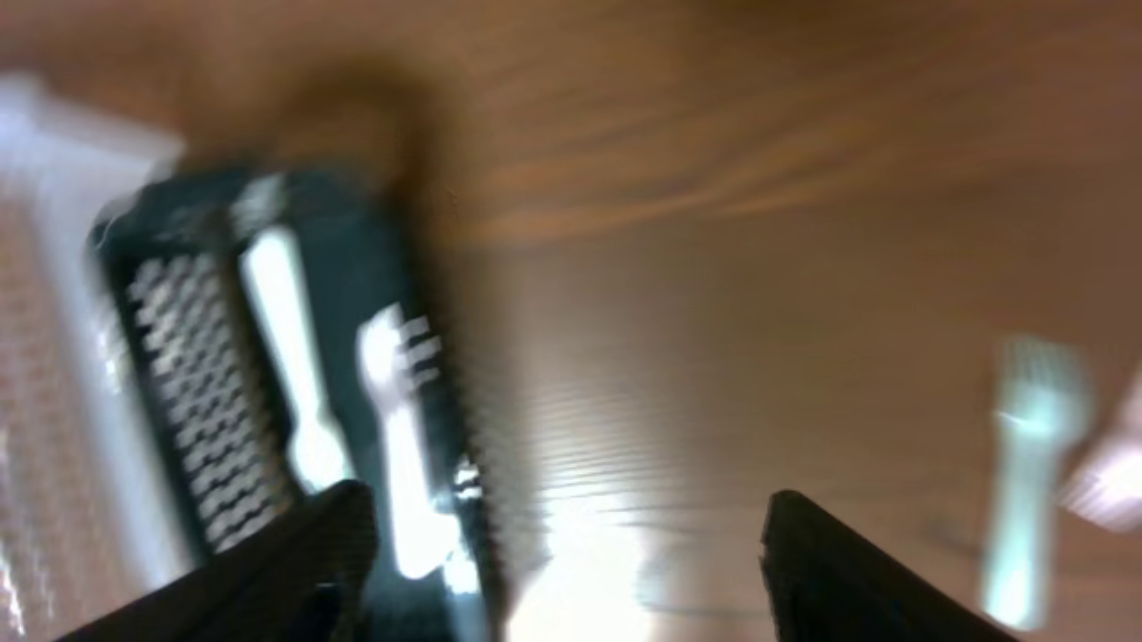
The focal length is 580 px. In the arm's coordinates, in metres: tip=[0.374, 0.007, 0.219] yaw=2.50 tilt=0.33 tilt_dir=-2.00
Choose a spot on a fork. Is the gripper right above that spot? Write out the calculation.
Fork: at (1044, 400)
Going straight down, the gripper lands at: (597, 337)
Gap right in the image ≈ 0.237 m
Gap up in the image ≈ -0.029 m
Image right, in the arm's axes = (cos(yaw), sin(yaw)) = (cos(2.50), sin(2.50)) = (-0.801, 0.598)
Image up, in the arm's axes = (-sin(yaw), cos(yaw)) = (-0.598, -0.801)
Move = gap right × image right + gap up × image up = 0.237 × (-0.801, 0.598) + (-0.029) × (-0.598, -0.801) = (-0.172, 0.165) m
New position = tip + move = (0.374, 0.007) + (-0.172, 0.165) = (0.202, 0.172) m
Distance to move = √((-0.172)² + 0.165²) = 0.238 m
Lined up (within 0.02 m)? 0.238 ≥ 0.02, so no
